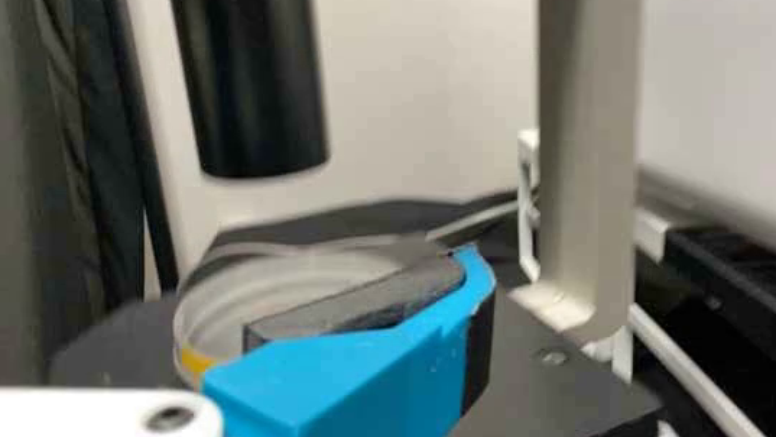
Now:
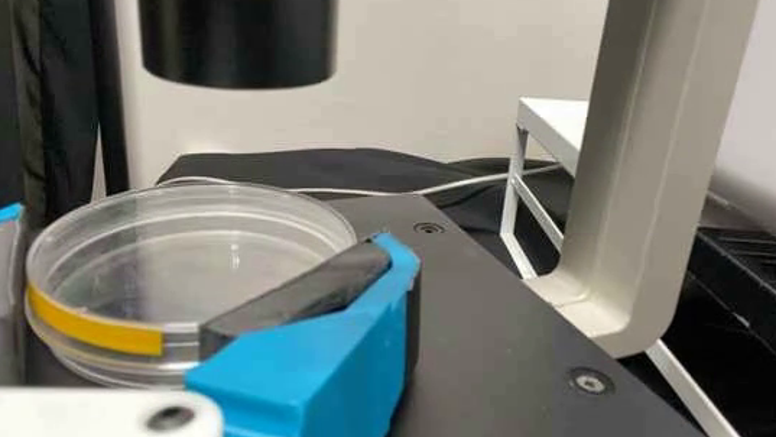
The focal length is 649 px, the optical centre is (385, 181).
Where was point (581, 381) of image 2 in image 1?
[546, 358]
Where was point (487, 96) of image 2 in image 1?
[494, 135]
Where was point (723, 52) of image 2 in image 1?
[620, 94]
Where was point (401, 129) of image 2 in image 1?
[418, 177]
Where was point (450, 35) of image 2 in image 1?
[450, 85]
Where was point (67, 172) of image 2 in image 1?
[121, 259]
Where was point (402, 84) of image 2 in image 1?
[413, 136]
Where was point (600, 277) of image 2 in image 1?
[568, 278]
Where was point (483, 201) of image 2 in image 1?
[503, 232]
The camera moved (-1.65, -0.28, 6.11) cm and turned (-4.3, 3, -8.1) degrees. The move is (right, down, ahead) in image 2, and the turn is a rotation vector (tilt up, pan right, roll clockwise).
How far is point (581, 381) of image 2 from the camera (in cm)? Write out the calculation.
Same point in image 1: (546, 358)
Lens distortion: small
Corrected for the turn = (546, 358) rotated by (4.3, -3, 8.1) degrees = (486, 323)
Parallax in x = 486 − 581 = -95 px
Pixels from centre = 486 − 385 = 101 px
Depth = (focal length × move right − pixels from centre × move ahead) ÷ parallax = (649 × (-1.65) − 101 × 6.11) ÷ (-95) = (-1070.85 − 617.11) ÷ (-95) = -1687.96 ÷ (-95) = 17.8 cm
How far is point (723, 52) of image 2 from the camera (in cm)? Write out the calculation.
Same point in image 1: (620, 94)
Lens distortion: small
Corrected for the turn = (620, 94) rotated by (4.3, -3, 8.1) degrees = (598, 78)
Parallax in x = 598 − 723 = -125 px
Pixels from centre = 598 − 385 = 213 px
Depth = (focal length × move right − pixels from centre × move ahead) ÷ parallax = (649 × (-1.65) − 213 × 6.11) ÷ (-125) = (-1070.85 − 1301.43) ÷ (-125) = -2372.28 ÷ (-125) = 19.0 cm
